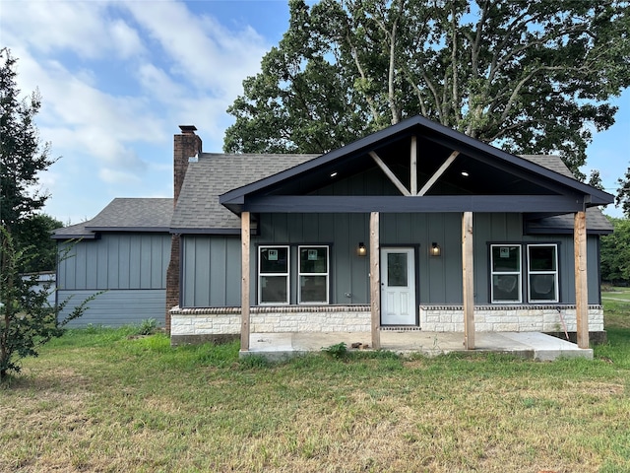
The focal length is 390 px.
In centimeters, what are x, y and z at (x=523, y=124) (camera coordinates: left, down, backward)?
(-1037, -557, -1930)

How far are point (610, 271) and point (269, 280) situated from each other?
3869 cm

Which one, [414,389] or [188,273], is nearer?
[414,389]

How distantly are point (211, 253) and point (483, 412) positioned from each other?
239 inches

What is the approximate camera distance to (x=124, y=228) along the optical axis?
36.6 ft

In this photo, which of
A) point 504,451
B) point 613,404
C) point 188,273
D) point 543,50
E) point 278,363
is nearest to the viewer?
point 504,451

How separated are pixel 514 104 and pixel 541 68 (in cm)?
205

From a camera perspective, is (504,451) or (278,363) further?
(278,363)

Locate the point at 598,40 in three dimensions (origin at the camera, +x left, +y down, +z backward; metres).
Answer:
(-12.15, -8.39, -16.62)

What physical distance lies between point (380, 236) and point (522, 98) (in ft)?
48.4

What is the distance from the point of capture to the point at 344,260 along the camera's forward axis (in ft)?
28.9

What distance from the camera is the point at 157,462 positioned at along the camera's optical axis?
329 cm

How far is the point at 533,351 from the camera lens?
671 cm

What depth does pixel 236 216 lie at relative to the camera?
8.71 meters

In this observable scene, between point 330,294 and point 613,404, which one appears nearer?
point 613,404

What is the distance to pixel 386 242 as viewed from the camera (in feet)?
29.3

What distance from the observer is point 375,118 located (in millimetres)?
18828

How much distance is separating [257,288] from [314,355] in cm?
255

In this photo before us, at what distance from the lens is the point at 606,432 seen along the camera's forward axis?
383cm

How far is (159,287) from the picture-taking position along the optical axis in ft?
37.4

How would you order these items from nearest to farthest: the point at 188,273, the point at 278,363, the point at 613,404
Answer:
1. the point at 613,404
2. the point at 278,363
3. the point at 188,273

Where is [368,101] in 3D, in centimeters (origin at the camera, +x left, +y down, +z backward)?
(-261, -659, -1886)

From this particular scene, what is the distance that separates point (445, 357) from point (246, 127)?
1543 cm
